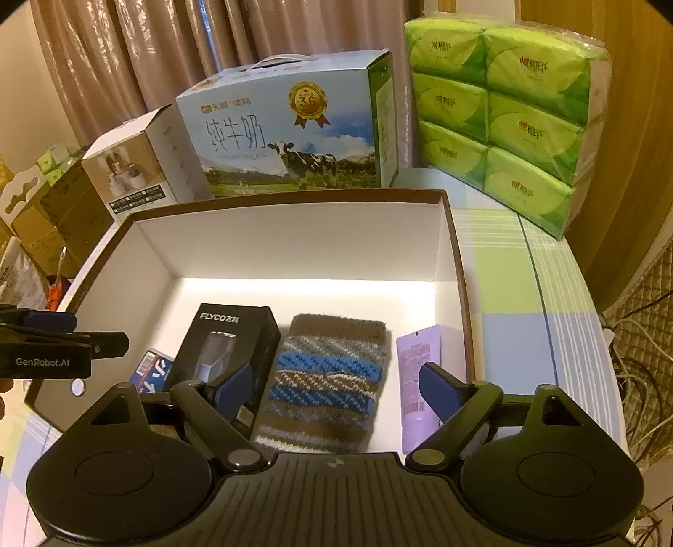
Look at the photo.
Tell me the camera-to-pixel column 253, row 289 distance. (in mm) Measured from the camera, pixel column 253, row 289 is 355 millimeters away.
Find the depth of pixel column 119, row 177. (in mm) Measured from the camera, pixel column 119, row 177 is 368 millimeters away.
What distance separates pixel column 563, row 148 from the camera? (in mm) The distance from the camera to pixel column 563, row 148 is 253 millimeters.
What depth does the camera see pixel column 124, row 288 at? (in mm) Pixel column 124, row 288 appears at a camera distance of 301 millimeters.
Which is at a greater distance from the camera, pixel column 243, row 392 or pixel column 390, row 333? For pixel column 243, row 392 versus pixel column 390, row 333, the deeper object is pixel column 390, row 333.
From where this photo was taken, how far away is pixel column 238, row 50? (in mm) Pixel column 238, row 50 appears at a camera distance of 914 millimeters.
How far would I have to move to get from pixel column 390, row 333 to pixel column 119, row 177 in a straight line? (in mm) Pixel column 390, row 333 and pixel column 119, row 177 sit about 437 millimeters from each other.
